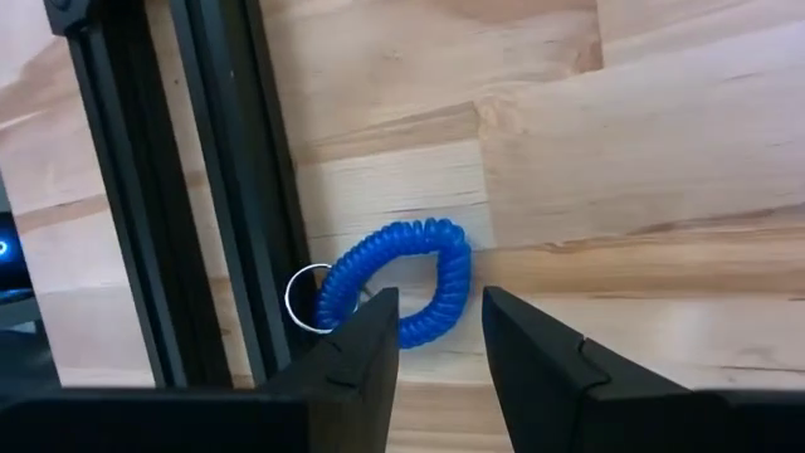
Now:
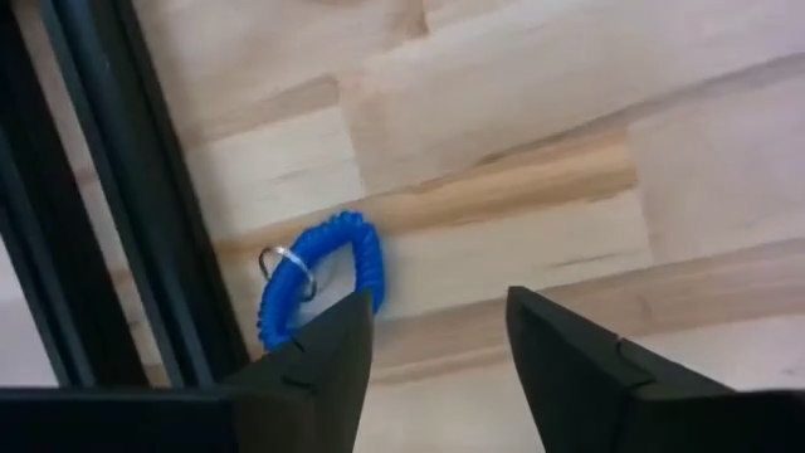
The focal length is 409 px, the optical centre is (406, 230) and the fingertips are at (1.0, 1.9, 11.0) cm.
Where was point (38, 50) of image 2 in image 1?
[165, 51]
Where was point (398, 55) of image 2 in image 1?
[559, 91]
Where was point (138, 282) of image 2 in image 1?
[235, 287]
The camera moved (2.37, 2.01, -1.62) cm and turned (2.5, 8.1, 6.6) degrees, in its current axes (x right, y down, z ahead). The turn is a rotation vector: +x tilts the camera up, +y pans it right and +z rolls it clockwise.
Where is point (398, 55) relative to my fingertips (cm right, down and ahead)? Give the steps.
Same point in image 1: (559, 91)
Lens distortion: small
Corrected for the turn = (559, 91) rotated by (-2.5, -8.1, -6.6) degrees = (480, 103)
Parallax in x = 480 - 398 = 82 px
Pixels from centre = 480 - 406 = 74 px
Depth = (focal length × move right - pixels from centre × move ahead) / parallax = (409 × 2.37 - 74 × (-1.62)) / 82 = (969.33 - (-119.88)) / 82 = 1089.21 / 82 = 13.3 cm
Right of the camera = (x - centre x) × depth / focal length = (398 - 406) × 13.3 / 409 = -0.3 cm
Down from the camera = (y - centre y) × depth / focal length = (55 - 230) × 13.3 / 409 = -5.7 cm
From the fingertips = (right, down, depth) - fingertips = (-0.3, -5.7, 13.3) - (1.0, 1.9, 11.0) = (-1.3, -7.6, 2.3) cm
If I closed now, would that point be between the fingertips? no
